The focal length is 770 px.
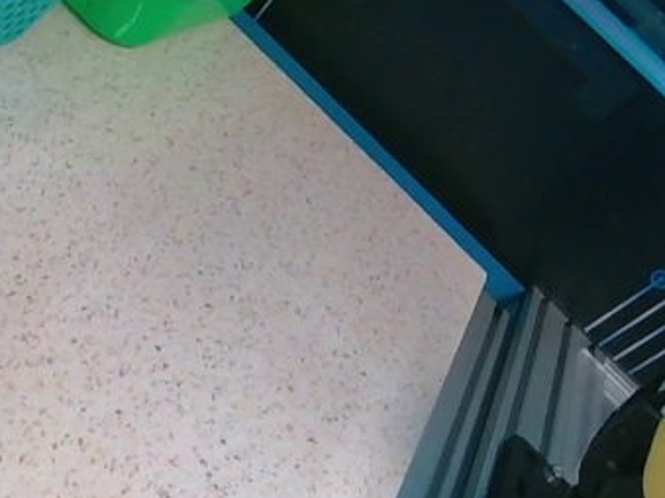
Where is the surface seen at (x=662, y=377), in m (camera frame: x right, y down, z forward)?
(0.167, 0.064, 0.414)

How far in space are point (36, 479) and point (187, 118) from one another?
29.4cm

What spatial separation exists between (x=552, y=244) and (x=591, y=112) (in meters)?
0.13

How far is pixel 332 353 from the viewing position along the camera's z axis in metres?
0.49

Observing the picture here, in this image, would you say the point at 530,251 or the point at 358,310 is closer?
the point at 358,310

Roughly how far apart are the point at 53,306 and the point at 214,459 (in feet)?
0.36

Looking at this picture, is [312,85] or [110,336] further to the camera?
[312,85]

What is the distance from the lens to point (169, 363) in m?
0.40

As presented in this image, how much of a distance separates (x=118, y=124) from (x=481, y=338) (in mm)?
327

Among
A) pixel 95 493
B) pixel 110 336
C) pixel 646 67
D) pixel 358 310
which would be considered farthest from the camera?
pixel 646 67

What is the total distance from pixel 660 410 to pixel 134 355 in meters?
0.26

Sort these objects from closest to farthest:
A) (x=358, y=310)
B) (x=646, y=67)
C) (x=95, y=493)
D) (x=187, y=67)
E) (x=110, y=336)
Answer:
1. (x=95, y=493)
2. (x=110, y=336)
3. (x=358, y=310)
4. (x=187, y=67)
5. (x=646, y=67)

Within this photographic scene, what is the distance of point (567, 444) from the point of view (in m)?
0.60

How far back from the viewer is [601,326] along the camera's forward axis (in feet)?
2.43

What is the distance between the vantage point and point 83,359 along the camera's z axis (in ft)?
1.19

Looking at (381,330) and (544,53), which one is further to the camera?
(544,53)

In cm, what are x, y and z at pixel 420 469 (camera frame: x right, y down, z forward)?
(5.1, 13.0, 47.9)

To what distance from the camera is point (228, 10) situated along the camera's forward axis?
2.078 ft

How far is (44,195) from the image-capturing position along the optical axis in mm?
407

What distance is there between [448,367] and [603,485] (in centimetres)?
17.5

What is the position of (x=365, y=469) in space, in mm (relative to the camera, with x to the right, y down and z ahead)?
(18, 123, 448)

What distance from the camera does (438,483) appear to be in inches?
18.99

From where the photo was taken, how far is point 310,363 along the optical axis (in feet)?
1.54
